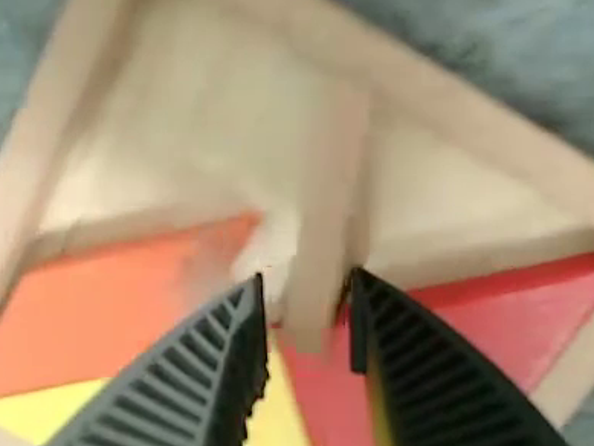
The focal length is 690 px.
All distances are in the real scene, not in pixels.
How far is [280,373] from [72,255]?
0.05 meters

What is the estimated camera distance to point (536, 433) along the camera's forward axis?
0.286ft

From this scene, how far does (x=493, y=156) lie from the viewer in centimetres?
12.6

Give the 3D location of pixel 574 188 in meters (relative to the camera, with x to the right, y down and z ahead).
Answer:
(0.051, -0.006, 0.127)

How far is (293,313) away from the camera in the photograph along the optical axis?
0.14m

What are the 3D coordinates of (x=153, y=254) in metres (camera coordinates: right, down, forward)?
(-0.029, 0.006, 0.143)

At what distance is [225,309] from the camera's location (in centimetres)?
11.4

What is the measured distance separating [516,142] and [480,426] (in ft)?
0.19

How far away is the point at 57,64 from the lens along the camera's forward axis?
131 millimetres

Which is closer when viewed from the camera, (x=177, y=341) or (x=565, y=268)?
(x=177, y=341)

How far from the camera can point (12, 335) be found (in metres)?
0.15

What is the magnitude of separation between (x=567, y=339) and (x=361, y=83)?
6.5cm

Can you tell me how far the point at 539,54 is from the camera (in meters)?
0.13

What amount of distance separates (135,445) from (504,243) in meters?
0.08

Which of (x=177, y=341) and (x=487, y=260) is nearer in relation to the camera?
(x=177, y=341)

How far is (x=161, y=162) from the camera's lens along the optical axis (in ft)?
0.47

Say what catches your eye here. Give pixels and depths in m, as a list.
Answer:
- square wooden tray (468, 110): 0.124 m
